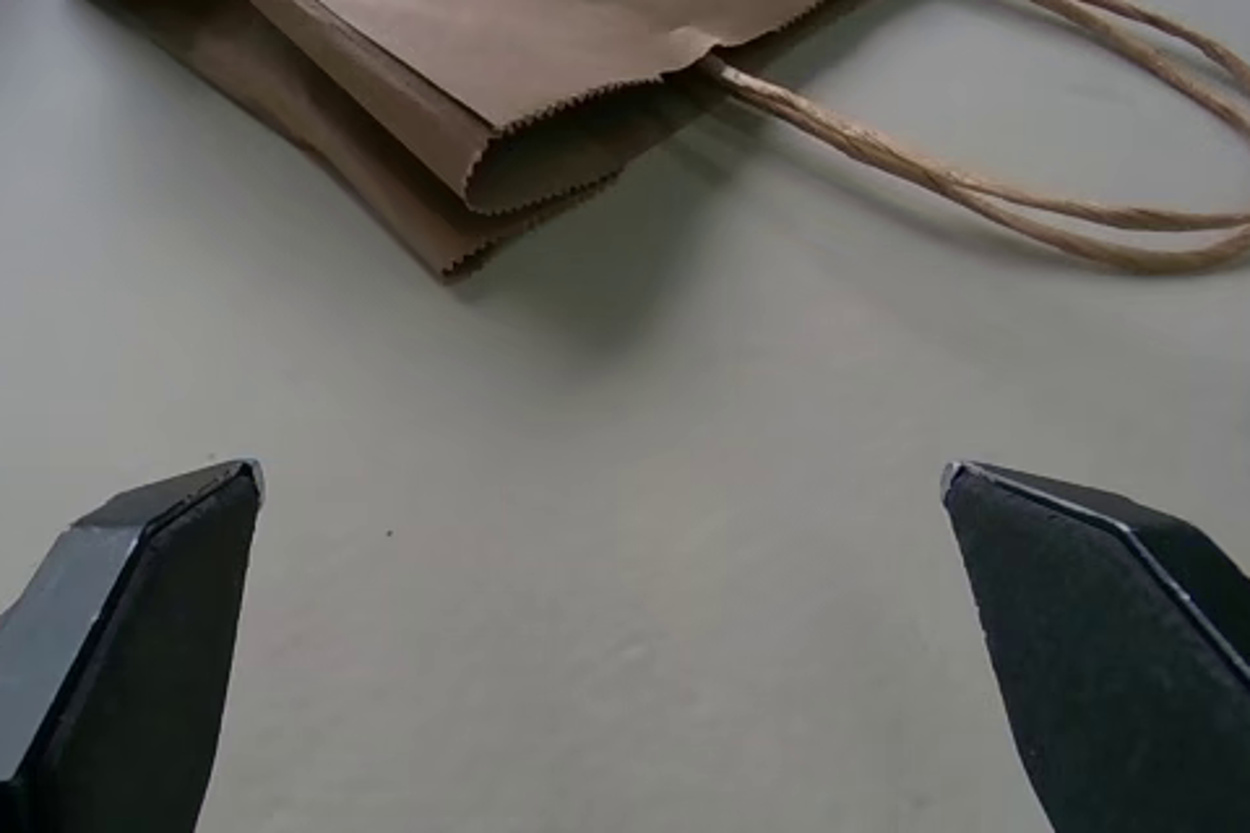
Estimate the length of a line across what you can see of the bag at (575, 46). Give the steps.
True span: about 21.6 cm
Edge pixels: (167, 46), (1220, 46)
Apparent span = 1220 - 167 = 1053 px
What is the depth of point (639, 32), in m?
0.194
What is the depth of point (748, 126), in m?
0.198
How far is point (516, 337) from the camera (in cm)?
17.0
